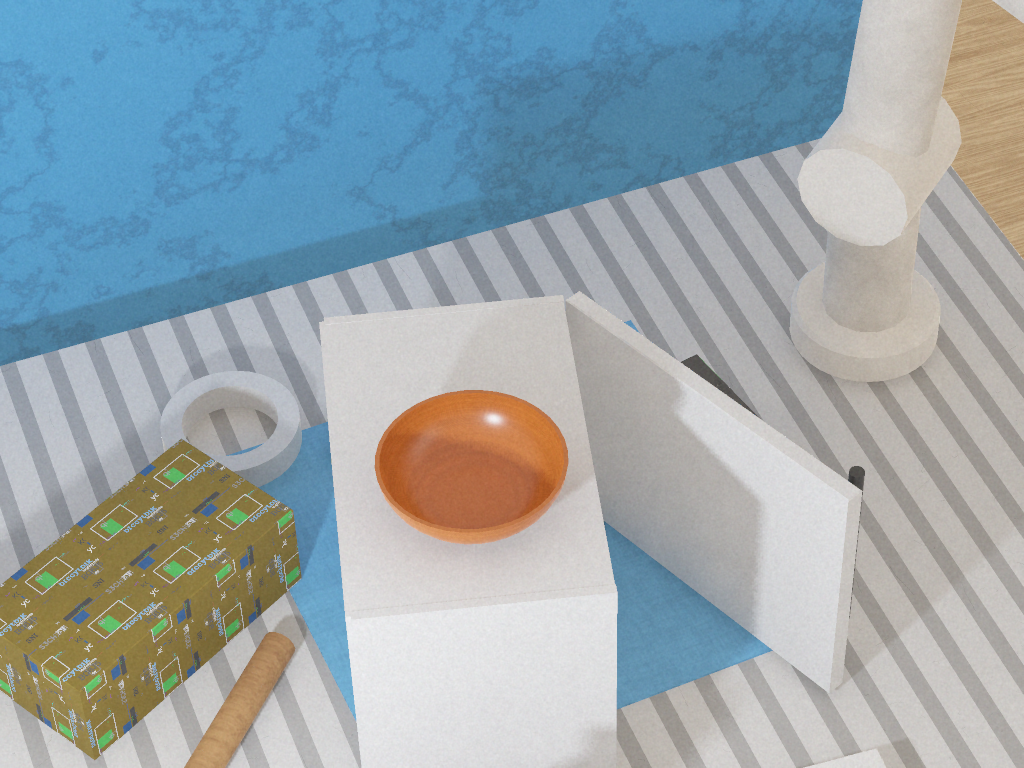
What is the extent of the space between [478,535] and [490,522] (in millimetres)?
51

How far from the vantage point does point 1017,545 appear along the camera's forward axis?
6.621 ft

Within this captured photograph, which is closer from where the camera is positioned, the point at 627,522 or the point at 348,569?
the point at 348,569

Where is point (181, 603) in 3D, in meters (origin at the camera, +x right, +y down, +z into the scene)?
(-0.235, 0.156, 1.892)

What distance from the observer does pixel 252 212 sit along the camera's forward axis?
229.0 centimetres

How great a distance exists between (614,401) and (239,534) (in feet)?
0.950

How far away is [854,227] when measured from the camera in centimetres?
203.8

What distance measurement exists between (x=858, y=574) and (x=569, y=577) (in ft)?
1.160

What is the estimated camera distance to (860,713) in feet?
6.270

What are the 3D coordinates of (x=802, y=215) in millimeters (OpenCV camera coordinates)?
(249, -145, 2283)

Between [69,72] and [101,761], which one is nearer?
[101,761]

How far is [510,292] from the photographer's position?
2.225 m

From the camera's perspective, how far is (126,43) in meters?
2.120

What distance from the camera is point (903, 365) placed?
213.2 centimetres

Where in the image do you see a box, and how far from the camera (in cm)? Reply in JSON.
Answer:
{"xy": [142, 595], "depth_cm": 189.8}

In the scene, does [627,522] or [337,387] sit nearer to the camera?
[337,387]

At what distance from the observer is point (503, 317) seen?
189.9cm

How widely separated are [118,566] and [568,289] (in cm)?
49.9
